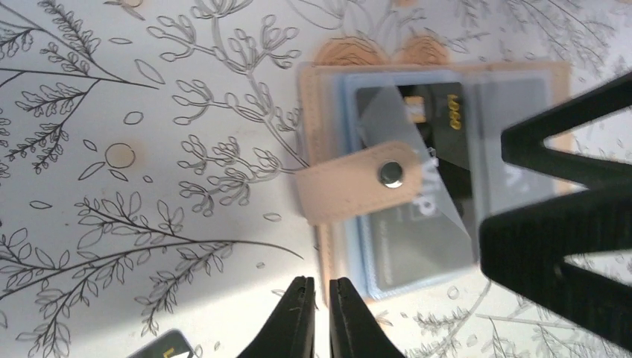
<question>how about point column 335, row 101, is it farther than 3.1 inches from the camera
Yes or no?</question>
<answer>Yes.</answer>
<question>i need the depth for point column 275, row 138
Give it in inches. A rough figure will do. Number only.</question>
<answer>5</answer>
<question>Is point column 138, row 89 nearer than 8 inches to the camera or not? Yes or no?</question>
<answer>Yes.</answer>
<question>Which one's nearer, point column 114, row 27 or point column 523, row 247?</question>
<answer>point column 523, row 247</answer>
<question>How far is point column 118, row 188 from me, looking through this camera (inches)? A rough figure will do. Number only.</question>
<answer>4</answer>
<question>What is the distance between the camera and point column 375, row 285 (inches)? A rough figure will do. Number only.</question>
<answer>5</answer>
